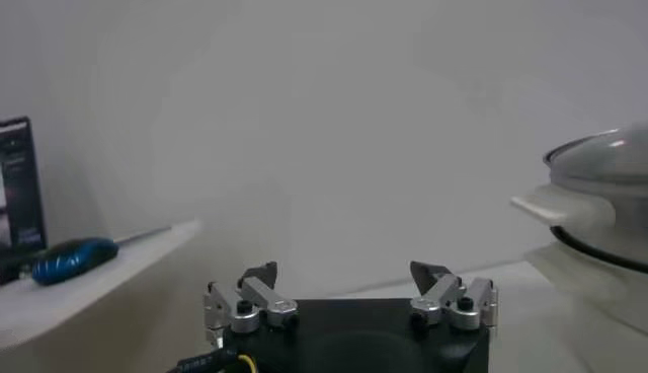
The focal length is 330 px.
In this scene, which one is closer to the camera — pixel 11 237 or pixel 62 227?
pixel 11 237

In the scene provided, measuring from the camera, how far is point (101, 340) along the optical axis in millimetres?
693

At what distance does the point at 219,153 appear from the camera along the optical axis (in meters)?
0.608

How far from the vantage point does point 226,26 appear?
0.573 metres

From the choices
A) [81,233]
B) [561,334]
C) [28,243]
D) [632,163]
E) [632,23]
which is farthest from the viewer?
[81,233]

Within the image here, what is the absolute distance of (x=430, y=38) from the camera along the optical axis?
0.548 metres

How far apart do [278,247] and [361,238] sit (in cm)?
15.7

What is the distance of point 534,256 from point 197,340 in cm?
63.3

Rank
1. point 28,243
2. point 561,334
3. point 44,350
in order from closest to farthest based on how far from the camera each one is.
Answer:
point 561,334 < point 28,243 < point 44,350

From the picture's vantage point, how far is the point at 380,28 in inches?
21.76

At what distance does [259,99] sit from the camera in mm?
587

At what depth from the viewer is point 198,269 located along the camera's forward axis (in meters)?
0.648

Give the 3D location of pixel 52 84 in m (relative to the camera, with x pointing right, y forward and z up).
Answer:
(-0.516, 0.617, 0.196)

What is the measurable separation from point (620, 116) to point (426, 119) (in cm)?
31.1

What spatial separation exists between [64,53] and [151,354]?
611mm

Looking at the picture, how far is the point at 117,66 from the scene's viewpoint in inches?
23.62

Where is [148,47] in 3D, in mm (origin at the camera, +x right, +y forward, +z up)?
(-320, 590, 254)

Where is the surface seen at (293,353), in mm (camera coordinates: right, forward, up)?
(-14, 134, -66)

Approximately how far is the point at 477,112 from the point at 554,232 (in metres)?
0.301

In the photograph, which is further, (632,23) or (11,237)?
(11,237)

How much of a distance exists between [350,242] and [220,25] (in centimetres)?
44.7

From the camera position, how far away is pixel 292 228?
2.033 ft

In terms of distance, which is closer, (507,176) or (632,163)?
(632,163)
